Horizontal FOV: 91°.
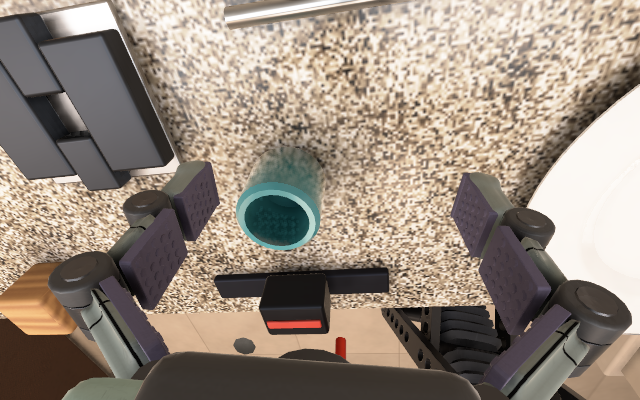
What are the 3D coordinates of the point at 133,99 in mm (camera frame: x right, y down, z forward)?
(-121, -65, 203)

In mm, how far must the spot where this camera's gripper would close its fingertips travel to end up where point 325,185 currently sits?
106

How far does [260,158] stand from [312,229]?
0.07m

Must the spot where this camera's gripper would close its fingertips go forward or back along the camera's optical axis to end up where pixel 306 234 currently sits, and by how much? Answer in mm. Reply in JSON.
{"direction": "forward", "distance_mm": 74}

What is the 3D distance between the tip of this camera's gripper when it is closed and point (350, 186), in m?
0.12

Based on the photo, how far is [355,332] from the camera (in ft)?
6.35

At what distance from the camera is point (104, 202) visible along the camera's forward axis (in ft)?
0.94

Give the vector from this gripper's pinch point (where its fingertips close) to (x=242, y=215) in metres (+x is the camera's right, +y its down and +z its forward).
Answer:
(-0.058, 0.016, 0.068)

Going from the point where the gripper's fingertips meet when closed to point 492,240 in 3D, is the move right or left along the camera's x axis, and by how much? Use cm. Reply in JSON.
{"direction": "right", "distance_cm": 5.2}

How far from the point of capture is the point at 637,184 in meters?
0.23

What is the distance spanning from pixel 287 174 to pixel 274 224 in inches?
2.06

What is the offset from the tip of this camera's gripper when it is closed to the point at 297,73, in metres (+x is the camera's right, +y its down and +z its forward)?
(-0.021, -0.078, 0.068)

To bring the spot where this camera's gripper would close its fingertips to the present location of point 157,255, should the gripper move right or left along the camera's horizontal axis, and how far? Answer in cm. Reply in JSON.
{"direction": "left", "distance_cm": 5.8}

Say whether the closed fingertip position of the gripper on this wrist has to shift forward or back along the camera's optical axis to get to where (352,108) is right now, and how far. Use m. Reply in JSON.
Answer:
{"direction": "forward", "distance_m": 0.079}

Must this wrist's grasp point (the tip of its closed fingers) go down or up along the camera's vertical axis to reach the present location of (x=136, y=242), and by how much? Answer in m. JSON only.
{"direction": "down", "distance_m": 0.018}

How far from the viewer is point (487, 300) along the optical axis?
32.5cm

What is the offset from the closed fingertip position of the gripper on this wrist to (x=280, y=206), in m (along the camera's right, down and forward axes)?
(-0.039, 0.011, 0.122)

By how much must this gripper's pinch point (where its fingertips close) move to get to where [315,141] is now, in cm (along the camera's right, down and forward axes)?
(-1.0, -3.8, 9.6)

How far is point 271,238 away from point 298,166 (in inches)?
2.21

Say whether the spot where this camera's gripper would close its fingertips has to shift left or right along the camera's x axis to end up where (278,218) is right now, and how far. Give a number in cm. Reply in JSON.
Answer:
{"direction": "left", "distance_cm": 3.9}
